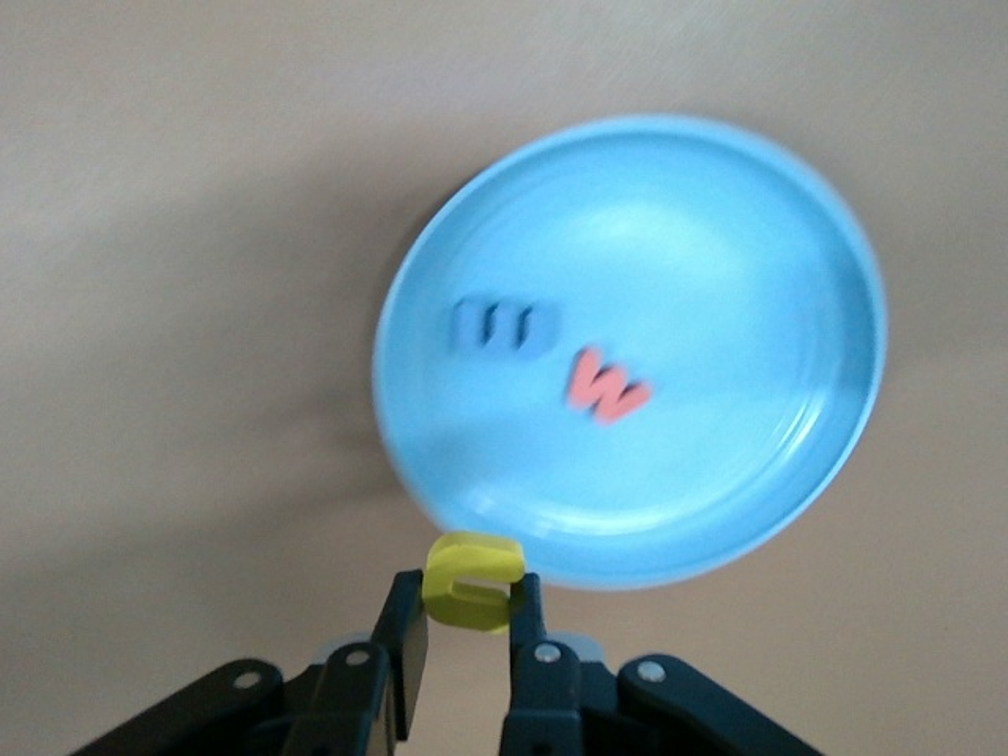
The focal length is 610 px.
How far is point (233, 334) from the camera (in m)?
0.257
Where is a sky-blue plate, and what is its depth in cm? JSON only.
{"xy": [670, 251], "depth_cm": 23.8}
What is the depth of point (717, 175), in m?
0.221
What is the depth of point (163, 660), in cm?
33.2
